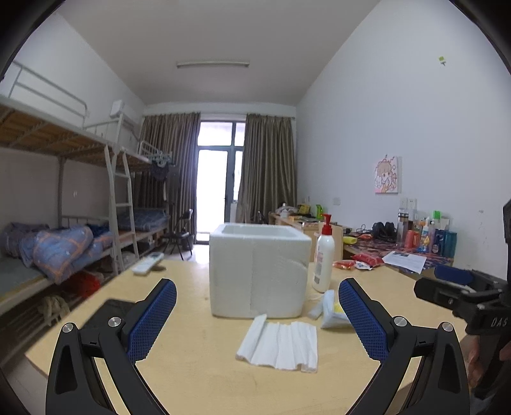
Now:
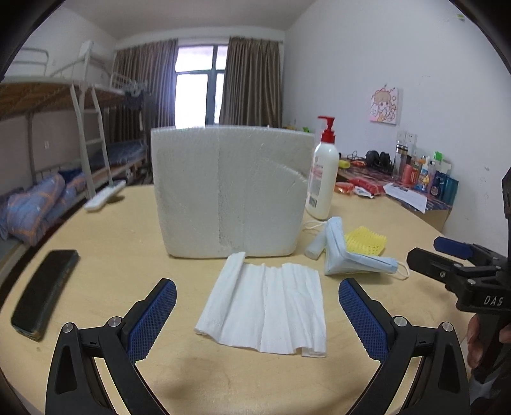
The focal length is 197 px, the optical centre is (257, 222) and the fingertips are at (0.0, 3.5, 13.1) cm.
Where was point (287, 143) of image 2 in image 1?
[294, 246]
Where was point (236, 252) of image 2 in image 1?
[260, 314]
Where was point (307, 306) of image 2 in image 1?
[306, 345]
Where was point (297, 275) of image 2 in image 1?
[300, 328]
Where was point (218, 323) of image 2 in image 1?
[250, 352]
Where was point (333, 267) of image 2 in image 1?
[325, 322]
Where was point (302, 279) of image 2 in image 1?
[304, 331]
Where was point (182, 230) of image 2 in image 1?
[225, 299]
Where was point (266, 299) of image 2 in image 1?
[279, 341]
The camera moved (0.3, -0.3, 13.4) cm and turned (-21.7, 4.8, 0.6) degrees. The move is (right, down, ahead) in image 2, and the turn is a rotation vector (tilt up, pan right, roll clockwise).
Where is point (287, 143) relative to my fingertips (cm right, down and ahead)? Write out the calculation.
Same point in image 1: (294, 246)
Lens distortion: too large to triangulate
Estimated depth ≈ 19.1 cm
Right of the camera ≈ 3.2 cm
Down from the camera ≈ -8.2 cm
Offset = (right, down, depth) - fingertips = (3.2, -8.2, 19.1) - (0.0, 3.5, 13.1) = (3.2, -11.7, 6.0) cm
Between the fingers? no
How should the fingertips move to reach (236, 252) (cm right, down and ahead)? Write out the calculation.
Same point in image 1: (260, 314)
Lens distortion: too large to triangulate
Estimated depth ≈ 24.8 cm
Right of the camera = (x - centre x) × depth / focal length = (236 - 257) × 24.8 / 197 = -2.6 cm
Down from the camera = (y - centre y) × depth / focal length = (252 - 222) × 24.8 / 197 = 3.8 cm
Offset = (right, down, depth) - fingertips = (-2.6, 3.8, 24.8) - (0.0, 3.5, 13.1) = (-2.6, 0.3, 11.7) cm
Between the fingers? no
